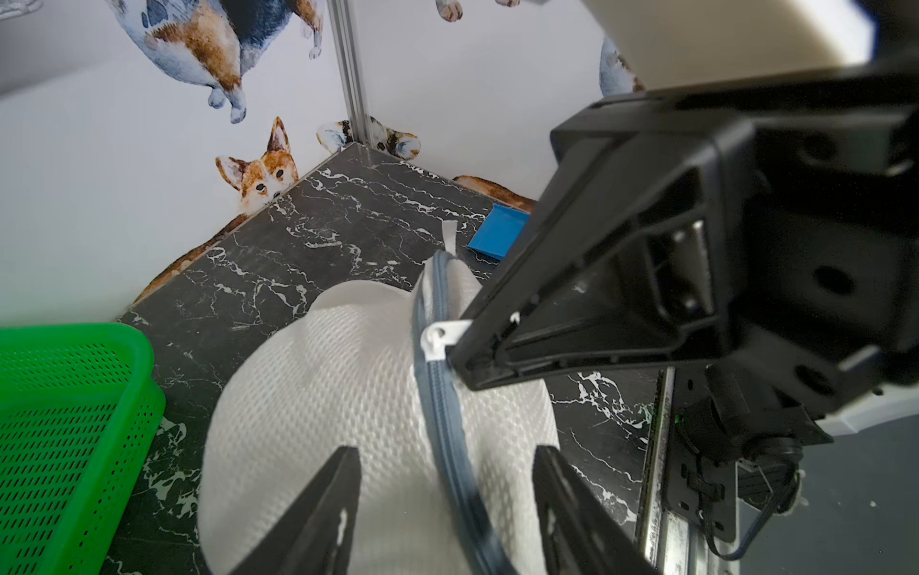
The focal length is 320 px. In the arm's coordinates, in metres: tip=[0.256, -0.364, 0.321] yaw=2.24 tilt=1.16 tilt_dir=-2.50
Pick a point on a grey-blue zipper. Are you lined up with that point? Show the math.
Grey-blue zipper: pixel (480, 542)
Spot straight below the gripper: (447, 470)
Gap right in the picture ≈ 0.011 m
Gap up in the picture ≈ -0.017 m
Picture right, in the arm's axes = (cos(yaw), sin(yaw)) = (cos(2.24), sin(2.24)) = (-0.620, 0.784)
Picture up, in the arm's axes = (-sin(yaw), cos(yaw)) = (-0.784, -0.620)
Move = gap right * picture right + gap up * picture up = 0.011 * (-0.620, 0.784) + (-0.017) * (-0.784, -0.620) = (0.007, 0.019) m
Target = tip + move = (0.256, -0.364) + (0.007, 0.019) = (0.263, -0.345) m
Distance to move = sqrt(0.007^2 + 0.019^2) = 0.02025 m
Lined up (within 0.02 m)? 0.02025 >= 0.02, so no
